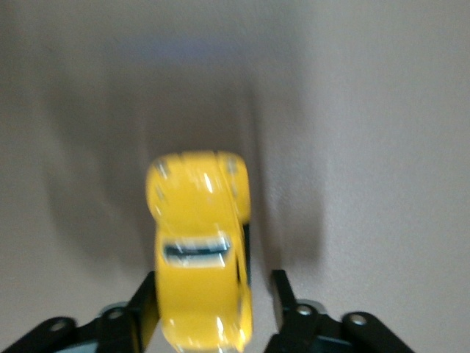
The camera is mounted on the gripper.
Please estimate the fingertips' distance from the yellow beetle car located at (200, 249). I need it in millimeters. I estimate 58 millimeters.
